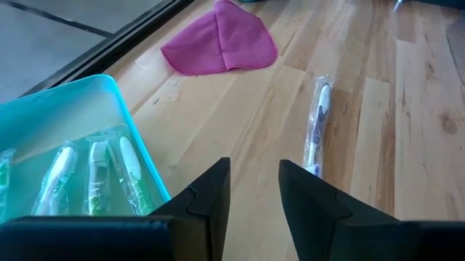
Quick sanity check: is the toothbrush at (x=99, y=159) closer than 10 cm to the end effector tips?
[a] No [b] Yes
a
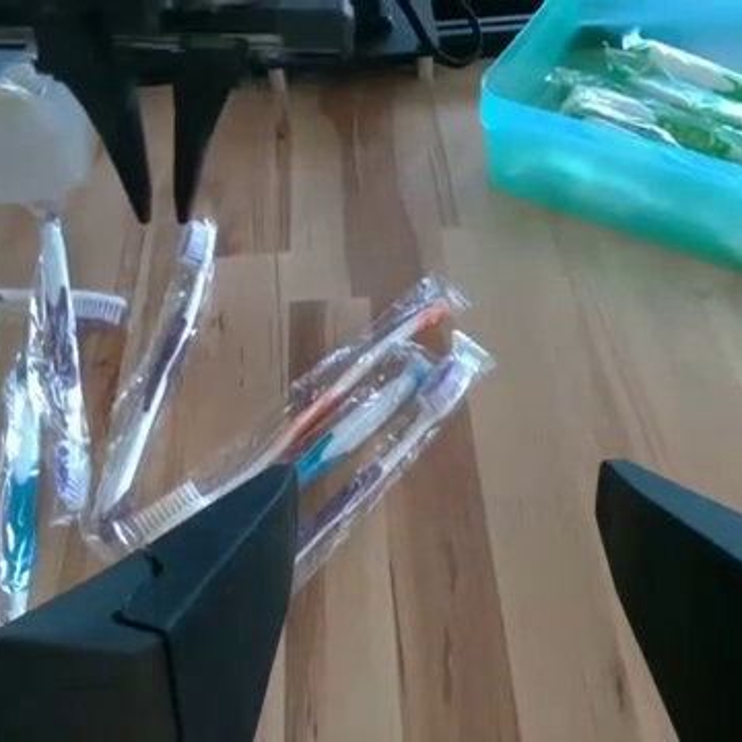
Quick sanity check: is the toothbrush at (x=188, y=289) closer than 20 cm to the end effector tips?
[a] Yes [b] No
b
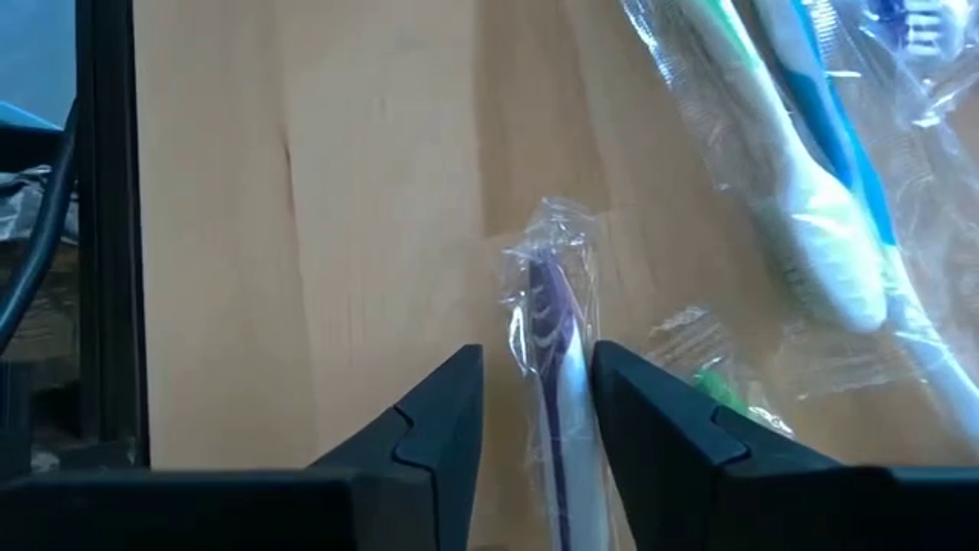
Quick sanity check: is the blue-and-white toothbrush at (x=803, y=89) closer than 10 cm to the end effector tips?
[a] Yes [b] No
a
